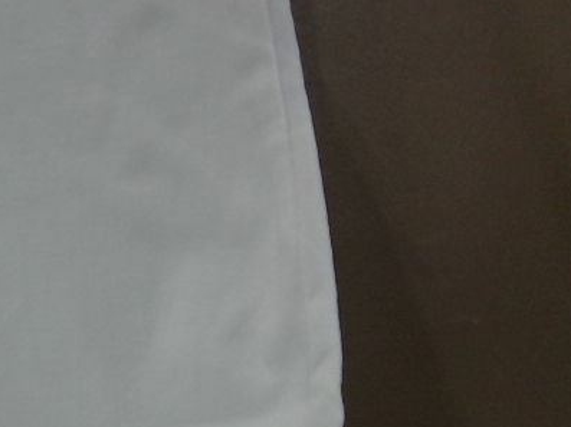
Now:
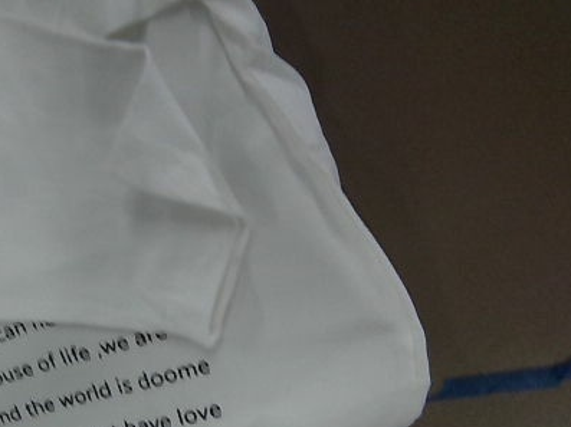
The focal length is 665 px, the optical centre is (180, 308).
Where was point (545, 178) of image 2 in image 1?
[525, 196]
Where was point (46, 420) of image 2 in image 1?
out of view
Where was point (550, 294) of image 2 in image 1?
[547, 377]
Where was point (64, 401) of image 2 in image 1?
out of view
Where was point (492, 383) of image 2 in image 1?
out of view
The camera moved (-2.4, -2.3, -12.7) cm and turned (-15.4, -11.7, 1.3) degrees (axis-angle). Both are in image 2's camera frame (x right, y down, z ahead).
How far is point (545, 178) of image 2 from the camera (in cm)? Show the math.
Same point in image 1: (525, 196)
Lens distortion: small
Corrected for the turn = (525, 196) rotated by (15.4, 11.7, -1.3) degrees = (764, -49)
Parallax in y = -49 - 178 = -227 px
Pixels from centre = -49 - 308 = -357 px
Depth = (focal length × move down - pixels from centre × move ahead) / parallax = (665 × (-2.3) - (-357) × (-12.7)) / (-227) = (-1529.5 - 4533.9) / (-227) = -6063.4 / (-227) = 26.7 cm
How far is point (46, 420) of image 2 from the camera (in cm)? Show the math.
Same point in image 1: out of view, so can't triangulate
Depth ≈ 28.1 cm
